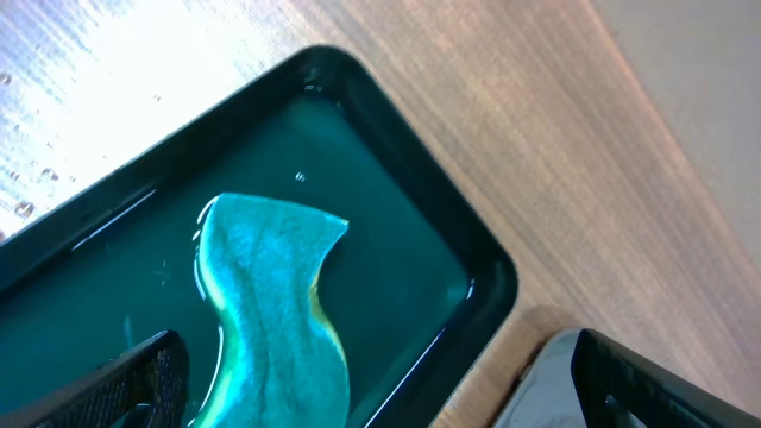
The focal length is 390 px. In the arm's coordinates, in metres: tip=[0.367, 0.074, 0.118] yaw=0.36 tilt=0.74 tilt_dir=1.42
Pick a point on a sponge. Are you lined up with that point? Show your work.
Sponge: at (268, 237)
Where the gripper would land if lowered vertically: (296, 318)
Offset right in the image ~ -0.015 m
Offset up in the image ~ 0.037 m
Image right, in the arm's axes = (cos(yaw), sin(yaw)) = (cos(0.36), sin(0.36)) = (0.936, 0.352)
Image up, in the arm's axes = (-sin(yaw), cos(yaw)) = (-0.352, 0.936)
Move = offset right * image right + offset up * image up = -0.015 * (0.936, 0.352) + 0.037 * (-0.352, 0.936) = (-0.027, 0.029) m
Target = tip + move = (0.367, 0.074) + (-0.027, 0.029) = (0.340, 0.103) m
Distance to move = sqrt((-0.027)**2 + 0.029**2) = 0.040 m
Lined up (within 0.02 m)? 0.040 >= 0.02, so no
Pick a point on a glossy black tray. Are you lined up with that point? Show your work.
Glossy black tray: at (307, 142)
Where the gripper would land if lowered vertically: (296, 318)
Offset right in the image ~ 0.009 m
Offset up in the image ~ 0.099 m
Image right, in the arm's axes = (cos(yaw), sin(yaw)) = (cos(0.36), sin(0.36)) = (0.936, 0.352)
Image up, in the arm's axes = (-sin(yaw), cos(yaw)) = (-0.352, 0.936)
Move = offset right * image right + offset up * image up = 0.009 * (0.936, 0.352) + 0.099 * (-0.352, 0.936) = (-0.026, 0.096) m
Target = tip + move = (0.367, 0.074) + (-0.026, 0.096) = (0.341, 0.170) m
Distance to move = sqrt((-0.026)**2 + 0.096**2) = 0.099 m
Lined up (within 0.02 m)? 0.099 >= 0.02, so no
